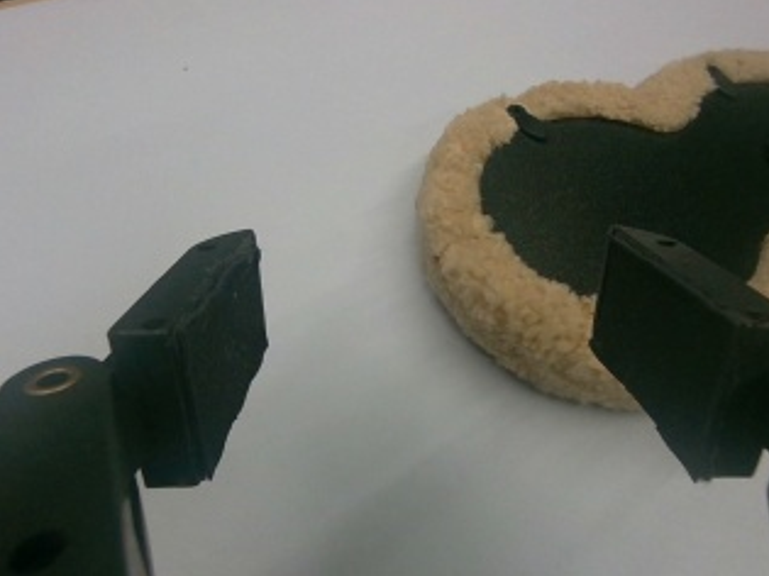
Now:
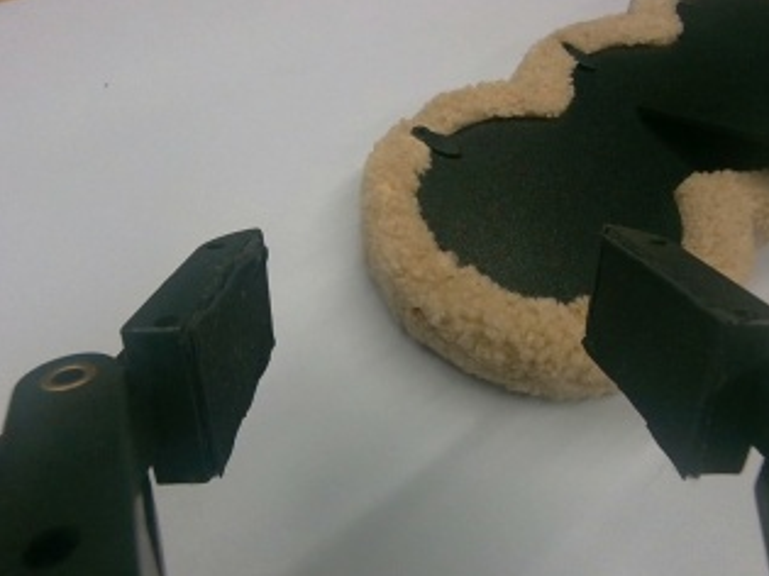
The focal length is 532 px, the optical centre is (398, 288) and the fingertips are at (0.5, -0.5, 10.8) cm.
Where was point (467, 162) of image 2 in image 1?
[549, 148]
